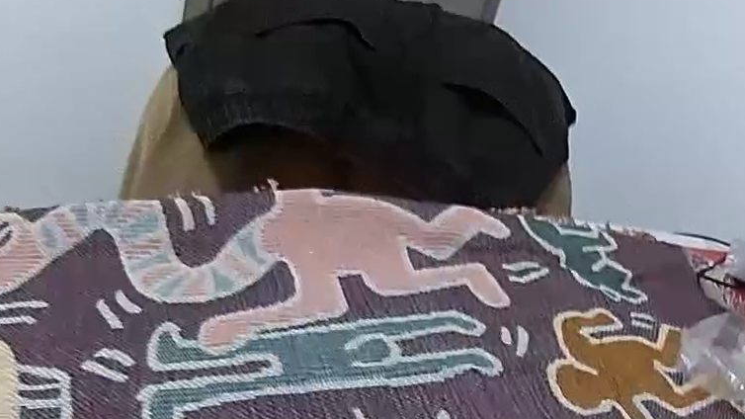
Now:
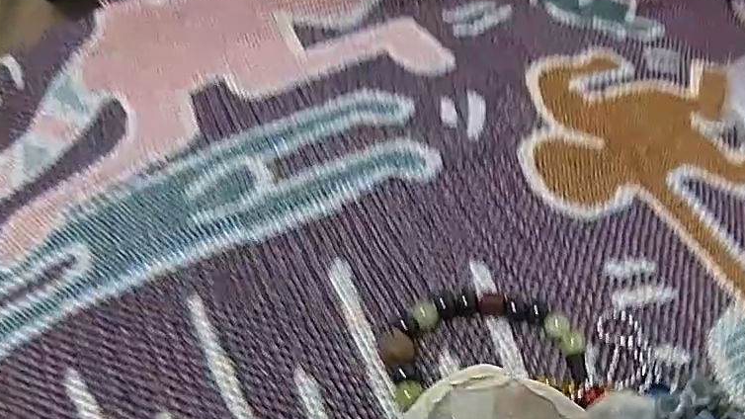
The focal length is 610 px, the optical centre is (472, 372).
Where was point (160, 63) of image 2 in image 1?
[318, 247]
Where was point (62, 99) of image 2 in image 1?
[243, 247]
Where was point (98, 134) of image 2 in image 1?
[272, 283]
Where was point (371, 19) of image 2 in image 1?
[456, 257]
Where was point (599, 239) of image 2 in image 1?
out of view
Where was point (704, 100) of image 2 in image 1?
[665, 351]
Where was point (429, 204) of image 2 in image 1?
[494, 389]
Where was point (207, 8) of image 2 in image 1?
[353, 218]
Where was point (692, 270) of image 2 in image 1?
out of view
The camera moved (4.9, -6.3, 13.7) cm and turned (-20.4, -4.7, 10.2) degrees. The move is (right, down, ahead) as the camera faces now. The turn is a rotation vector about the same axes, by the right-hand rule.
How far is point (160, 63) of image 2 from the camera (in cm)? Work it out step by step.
Match in image 1: (318, 247)
Lens distortion: too large to triangulate
Depth by eye ≈ 24.9 cm
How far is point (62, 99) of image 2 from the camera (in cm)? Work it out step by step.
Match in image 1: (243, 247)
Lens distortion: too large to triangulate
Depth by eye ≈ 23.4 cm
